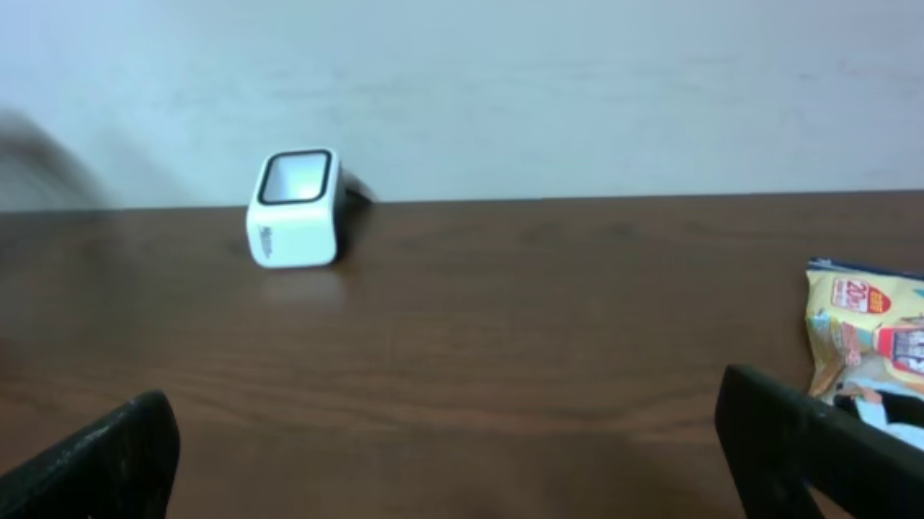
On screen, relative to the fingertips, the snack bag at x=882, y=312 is higher.
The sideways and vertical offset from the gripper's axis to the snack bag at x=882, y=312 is 31.2 centimeters right and 13.0 centimeters down.
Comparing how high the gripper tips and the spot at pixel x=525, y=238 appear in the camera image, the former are lower.
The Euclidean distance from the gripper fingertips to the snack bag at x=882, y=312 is 41.5 centimeters.
